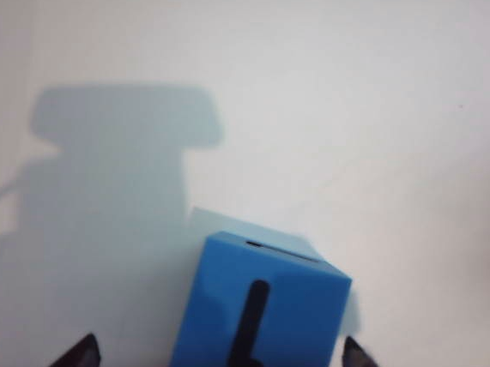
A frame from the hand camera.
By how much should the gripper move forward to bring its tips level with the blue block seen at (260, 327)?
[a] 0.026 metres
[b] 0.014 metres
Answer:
a
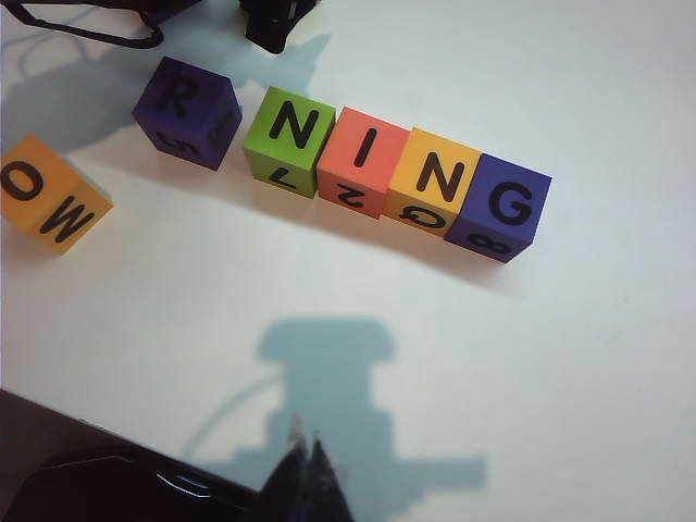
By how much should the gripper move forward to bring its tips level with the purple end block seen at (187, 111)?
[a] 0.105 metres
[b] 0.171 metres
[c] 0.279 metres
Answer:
c
